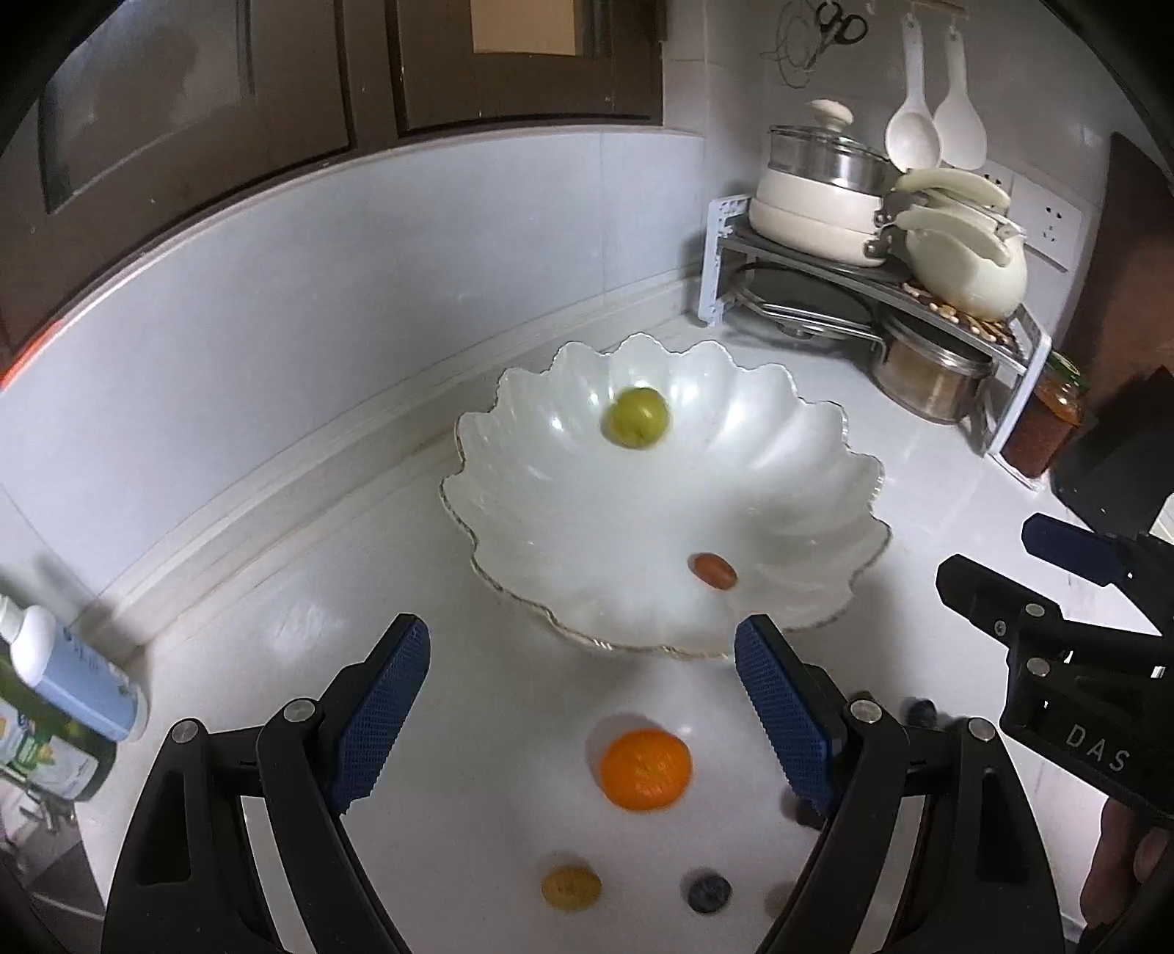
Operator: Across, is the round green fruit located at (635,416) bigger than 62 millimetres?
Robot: no
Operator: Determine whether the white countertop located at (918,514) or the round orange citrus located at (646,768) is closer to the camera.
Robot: The round orange citrus is closer.
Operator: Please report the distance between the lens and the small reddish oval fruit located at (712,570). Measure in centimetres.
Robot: Roughly 26.7 centimetres from the viewpoint.
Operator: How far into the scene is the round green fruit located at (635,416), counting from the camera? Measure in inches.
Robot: I'd estimate 13.4 inches.
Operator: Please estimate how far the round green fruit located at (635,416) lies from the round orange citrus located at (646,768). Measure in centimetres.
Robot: approx 24.8 centimetres
